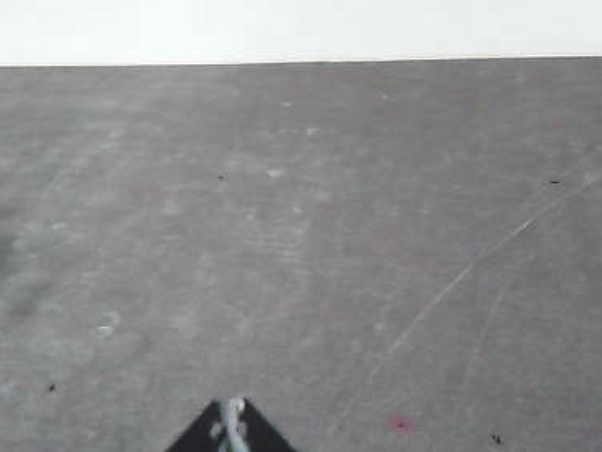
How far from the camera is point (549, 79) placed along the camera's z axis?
686 mm

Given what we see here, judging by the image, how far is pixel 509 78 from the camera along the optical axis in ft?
2.269

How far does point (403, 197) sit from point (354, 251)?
0.077 meters

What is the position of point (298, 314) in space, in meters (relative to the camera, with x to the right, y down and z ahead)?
(-0.001, 0.046, 0.373)

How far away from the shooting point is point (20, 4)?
78.3 centimetres

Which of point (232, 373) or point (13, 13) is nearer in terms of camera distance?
point (232, 373)

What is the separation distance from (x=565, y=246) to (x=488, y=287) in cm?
6.4

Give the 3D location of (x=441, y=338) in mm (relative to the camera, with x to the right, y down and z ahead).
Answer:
(67, 54, 352)

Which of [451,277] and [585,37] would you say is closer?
[451,277]

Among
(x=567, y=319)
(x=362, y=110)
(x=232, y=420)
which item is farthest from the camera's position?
(x=362, y=110)

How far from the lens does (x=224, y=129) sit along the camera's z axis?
613 millimetres

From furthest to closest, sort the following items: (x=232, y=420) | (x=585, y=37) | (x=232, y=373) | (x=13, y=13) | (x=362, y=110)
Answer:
(x=13, y=13), (x=585, y=37), (x=362, y=110), (x=232, y=373), (x=232, y=420)

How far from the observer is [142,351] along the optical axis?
348 mm

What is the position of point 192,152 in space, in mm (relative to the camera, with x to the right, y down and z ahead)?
(-86, -59, 573)

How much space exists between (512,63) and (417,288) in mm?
414

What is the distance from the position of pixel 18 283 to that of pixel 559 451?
11.53 inches

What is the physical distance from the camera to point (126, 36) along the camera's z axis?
788 mm

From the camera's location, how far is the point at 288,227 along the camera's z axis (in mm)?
456

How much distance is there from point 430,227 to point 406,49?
0.359 metres

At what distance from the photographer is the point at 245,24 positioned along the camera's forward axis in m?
0.767

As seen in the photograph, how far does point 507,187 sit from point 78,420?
317mm

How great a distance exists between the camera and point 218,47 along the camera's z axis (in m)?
0.783

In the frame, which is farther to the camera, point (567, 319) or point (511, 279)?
point (511, 279)
